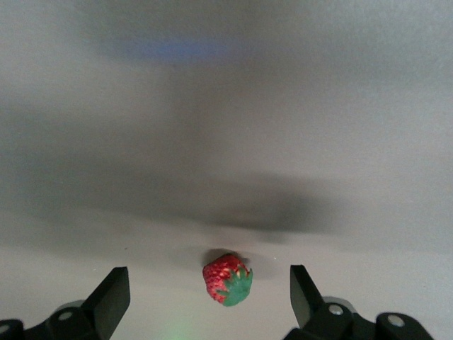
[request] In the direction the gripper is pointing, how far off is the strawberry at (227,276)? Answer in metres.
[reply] 0.015 m
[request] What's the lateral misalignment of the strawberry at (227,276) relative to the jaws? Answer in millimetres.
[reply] 10 mm right
